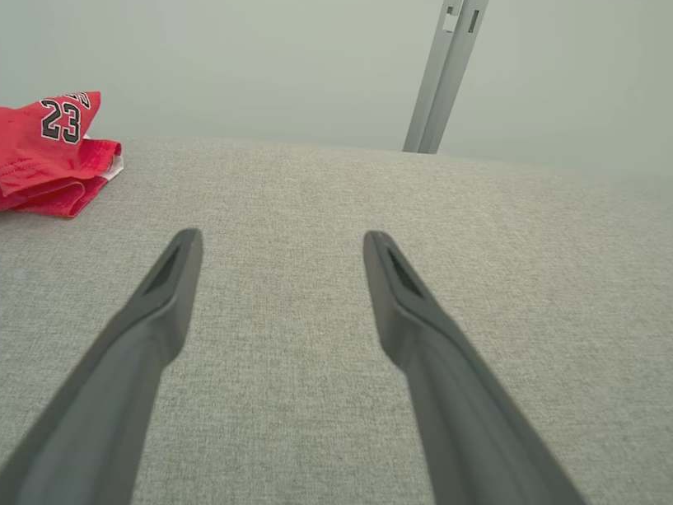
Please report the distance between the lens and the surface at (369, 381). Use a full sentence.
The surface at (369, 381) is at a depth of 8.6 inches.
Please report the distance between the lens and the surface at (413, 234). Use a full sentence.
The surface at (413, 234) is at a depth of 12.9 inches.
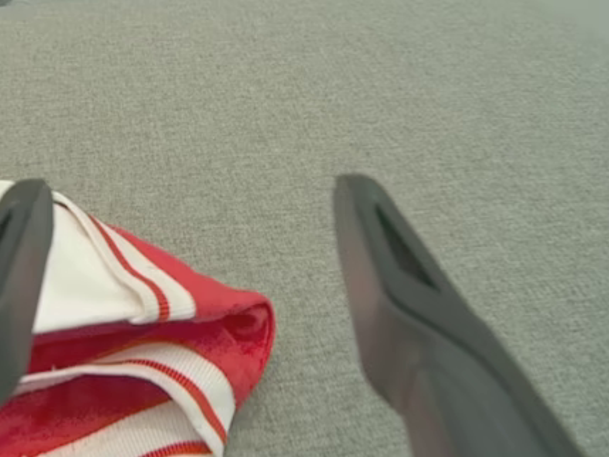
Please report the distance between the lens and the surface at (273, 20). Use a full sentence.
The surface at (273, 20) is at a depth of 16.2 inches.
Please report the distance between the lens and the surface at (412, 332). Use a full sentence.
The surface at (412, 332) is at a depth of 3.2 inches.
